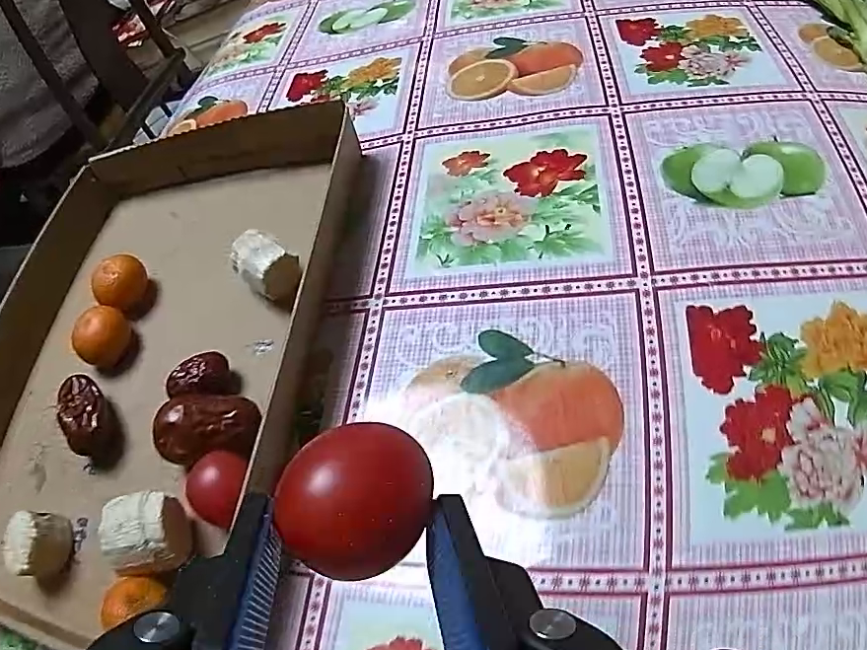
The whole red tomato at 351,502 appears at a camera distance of 11cm.
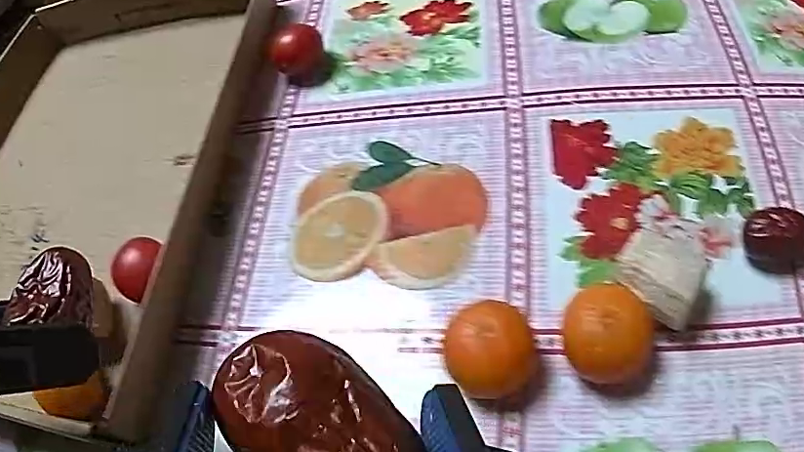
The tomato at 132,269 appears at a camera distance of 26cm.
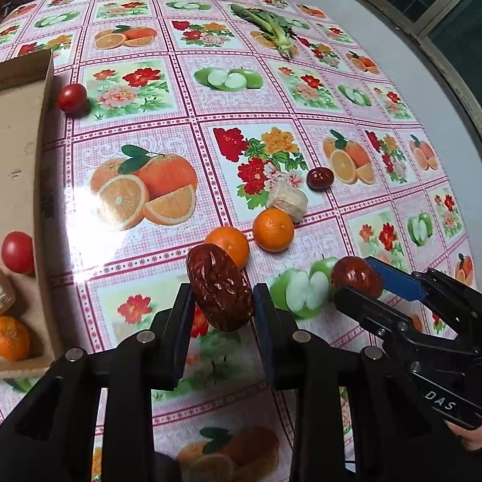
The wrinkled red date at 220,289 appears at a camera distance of 11cm.
